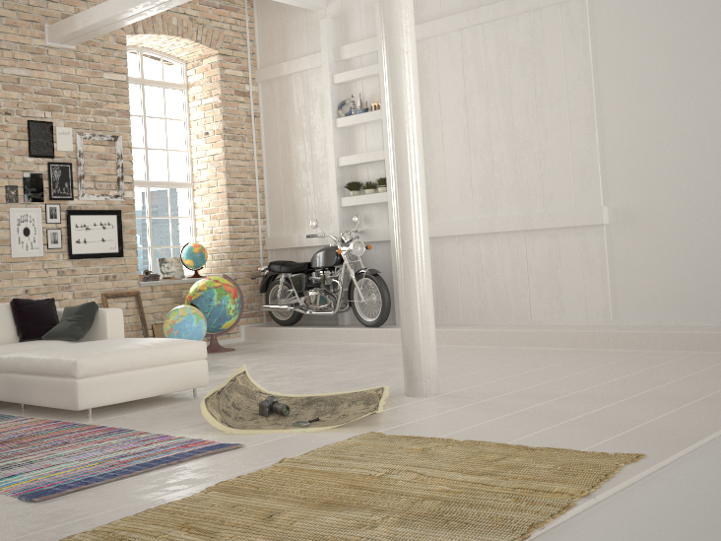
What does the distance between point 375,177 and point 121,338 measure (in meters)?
4.39

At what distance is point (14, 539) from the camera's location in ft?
10.7

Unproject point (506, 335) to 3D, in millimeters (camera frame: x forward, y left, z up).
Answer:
(8801, -1425, -631)

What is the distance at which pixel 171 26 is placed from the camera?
1045 cm

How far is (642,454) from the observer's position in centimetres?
412

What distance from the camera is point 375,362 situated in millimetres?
8222

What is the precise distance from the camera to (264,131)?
456 inches

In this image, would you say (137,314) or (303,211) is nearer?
(137,314)

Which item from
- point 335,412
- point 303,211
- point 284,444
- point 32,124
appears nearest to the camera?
point 284,444

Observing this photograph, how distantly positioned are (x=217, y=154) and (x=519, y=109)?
400cm

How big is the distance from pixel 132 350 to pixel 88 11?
4215 mm

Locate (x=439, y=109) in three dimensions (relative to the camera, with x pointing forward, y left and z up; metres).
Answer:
(9.81, -0.88, 1.79)

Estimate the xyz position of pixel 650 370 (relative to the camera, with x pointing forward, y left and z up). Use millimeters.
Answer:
(6812, -2161, -738)

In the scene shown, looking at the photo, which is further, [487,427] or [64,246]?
[64,246]

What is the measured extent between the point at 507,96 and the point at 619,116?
4.01 feet

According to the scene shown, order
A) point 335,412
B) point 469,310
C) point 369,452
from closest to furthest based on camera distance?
point 369,452 → point 335,412 → point 469,310

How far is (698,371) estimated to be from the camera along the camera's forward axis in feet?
21.7

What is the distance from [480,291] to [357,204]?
187 centimetres

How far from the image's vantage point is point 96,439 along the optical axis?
5.11 meters

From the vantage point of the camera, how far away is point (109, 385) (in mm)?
5916

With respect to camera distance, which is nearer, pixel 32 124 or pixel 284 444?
pixel 284 444

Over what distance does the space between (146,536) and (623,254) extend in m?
6.44

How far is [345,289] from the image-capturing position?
10.7 meters
